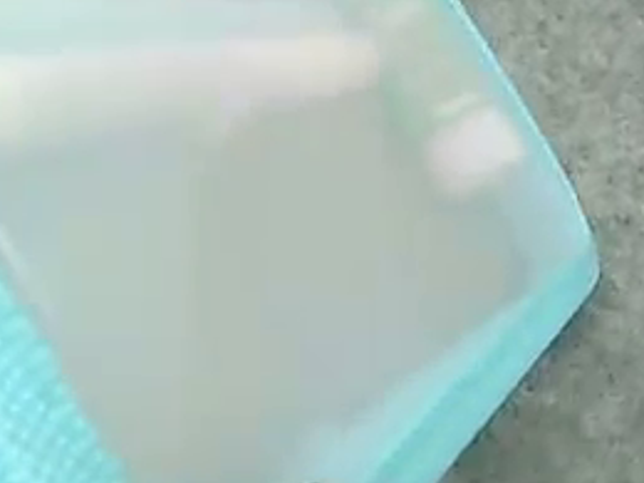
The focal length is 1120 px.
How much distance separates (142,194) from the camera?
0.186 m

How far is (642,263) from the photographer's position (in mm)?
277

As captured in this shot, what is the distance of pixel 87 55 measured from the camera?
194 millimetres

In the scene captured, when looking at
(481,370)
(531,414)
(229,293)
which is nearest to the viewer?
(229,293)

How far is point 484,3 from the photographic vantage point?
0.289 metres

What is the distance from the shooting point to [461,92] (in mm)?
256

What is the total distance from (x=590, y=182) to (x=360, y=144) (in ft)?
0.259

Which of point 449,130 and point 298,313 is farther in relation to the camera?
point 449,130

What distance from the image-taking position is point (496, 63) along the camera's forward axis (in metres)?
0.284

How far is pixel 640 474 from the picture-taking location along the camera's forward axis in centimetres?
25.9

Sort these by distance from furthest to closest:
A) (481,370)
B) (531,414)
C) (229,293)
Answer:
(531,414) > (481,370) > (229,293)

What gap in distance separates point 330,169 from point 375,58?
37mm

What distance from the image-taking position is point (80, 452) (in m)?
0.110

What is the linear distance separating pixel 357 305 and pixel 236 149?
0.117ft

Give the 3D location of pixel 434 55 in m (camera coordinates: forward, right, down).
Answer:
(0.257, 0.025, -0.041)

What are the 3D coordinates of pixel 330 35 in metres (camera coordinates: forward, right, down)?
(0.239, 0.002, -0.042)

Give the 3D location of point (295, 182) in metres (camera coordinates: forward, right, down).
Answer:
(0.211, -0.005, -0.011)

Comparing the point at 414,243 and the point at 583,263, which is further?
the point at 583,263

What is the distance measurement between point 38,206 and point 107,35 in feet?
0.137

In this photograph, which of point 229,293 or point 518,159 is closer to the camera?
point 229,293

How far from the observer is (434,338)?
212 millimetres

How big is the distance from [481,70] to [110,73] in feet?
0.340
